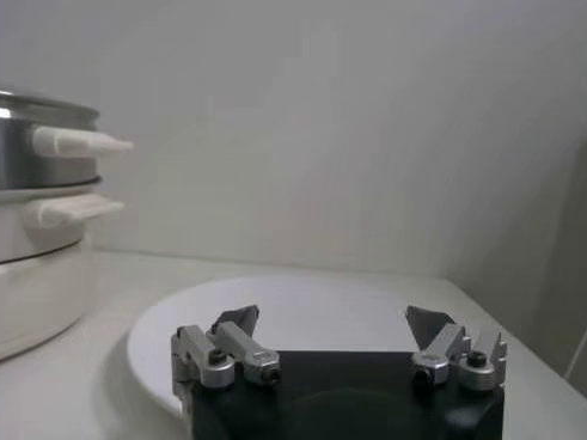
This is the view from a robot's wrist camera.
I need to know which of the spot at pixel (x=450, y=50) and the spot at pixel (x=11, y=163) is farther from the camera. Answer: The spot at pixel (x=450, y=50).
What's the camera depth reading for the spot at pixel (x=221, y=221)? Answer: 26.2in.
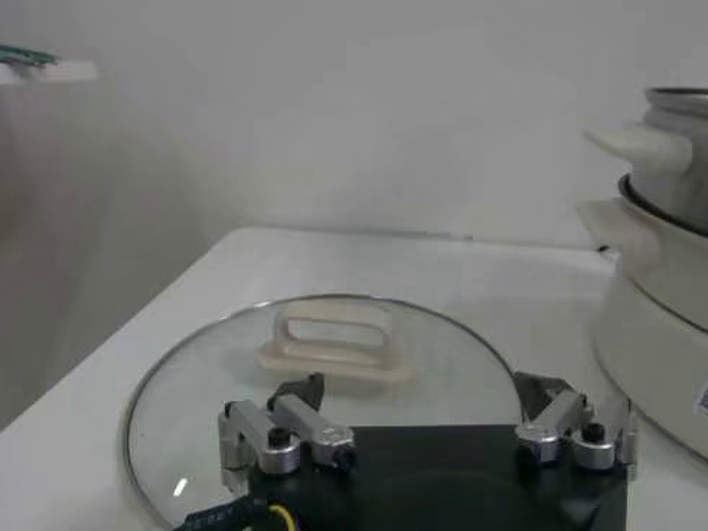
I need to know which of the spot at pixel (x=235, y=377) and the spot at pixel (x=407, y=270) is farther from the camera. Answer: The spot at pixel (x=407, y=270).
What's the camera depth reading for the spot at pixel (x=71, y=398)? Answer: 14.2in.
